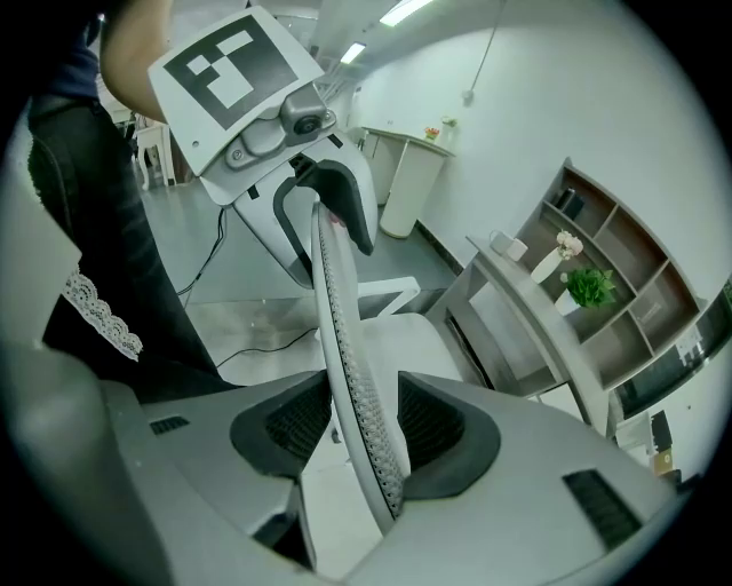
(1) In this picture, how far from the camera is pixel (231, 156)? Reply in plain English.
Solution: Pixel (231, 156) has a depth from the camera of 77 mm.
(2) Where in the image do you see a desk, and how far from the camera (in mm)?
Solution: (525, 308), 497 mm
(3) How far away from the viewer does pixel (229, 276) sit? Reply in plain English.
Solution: Pixel (229, 276) sits 719 mm from the camera.
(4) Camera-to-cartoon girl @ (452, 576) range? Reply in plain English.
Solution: I don't see a cartoon girl.
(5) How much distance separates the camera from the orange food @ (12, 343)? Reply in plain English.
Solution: The camera can't see the orange food from here.
